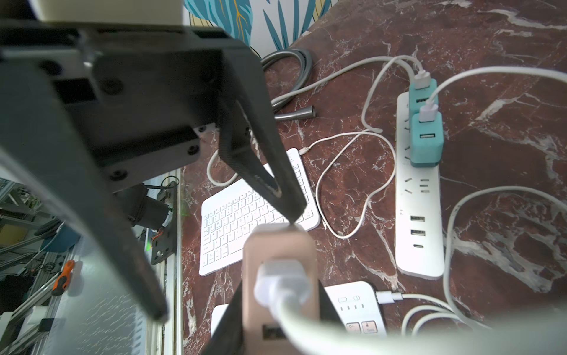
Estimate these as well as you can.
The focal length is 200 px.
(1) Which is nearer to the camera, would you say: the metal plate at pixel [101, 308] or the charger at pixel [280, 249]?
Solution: the charger
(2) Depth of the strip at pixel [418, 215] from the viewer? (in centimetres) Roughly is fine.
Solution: ~21cm
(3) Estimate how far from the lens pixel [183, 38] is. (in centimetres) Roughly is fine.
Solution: ~9cm
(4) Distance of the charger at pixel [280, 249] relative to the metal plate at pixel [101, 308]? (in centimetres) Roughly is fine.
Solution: ~66cm
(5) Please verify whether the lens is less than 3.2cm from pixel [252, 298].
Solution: no
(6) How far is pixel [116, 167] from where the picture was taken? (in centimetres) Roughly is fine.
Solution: ~10cm
